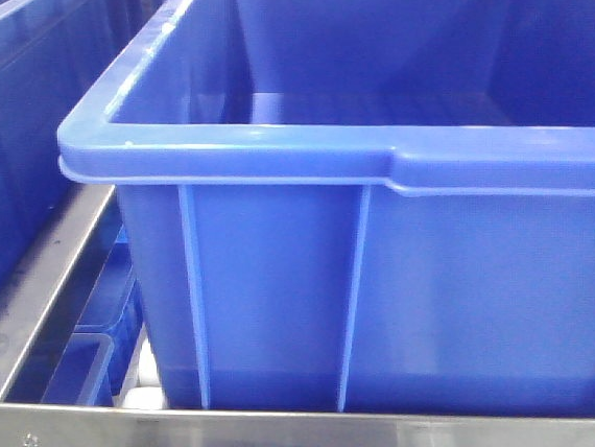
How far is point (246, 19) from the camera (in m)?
0.604
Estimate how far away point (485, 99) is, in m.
0.627
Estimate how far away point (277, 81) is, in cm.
63.9
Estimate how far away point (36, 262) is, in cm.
34.4
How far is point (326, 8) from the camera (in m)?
0.594
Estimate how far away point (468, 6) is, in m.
0.593
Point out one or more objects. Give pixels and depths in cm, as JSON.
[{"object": "large blue crate front", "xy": [407, 124], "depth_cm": 57.5}]
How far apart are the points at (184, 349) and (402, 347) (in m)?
0.104
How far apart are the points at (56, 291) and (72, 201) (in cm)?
10.5
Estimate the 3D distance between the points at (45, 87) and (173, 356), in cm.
26.9
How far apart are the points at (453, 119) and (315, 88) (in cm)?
16.8
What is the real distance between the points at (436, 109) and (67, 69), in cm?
40.4
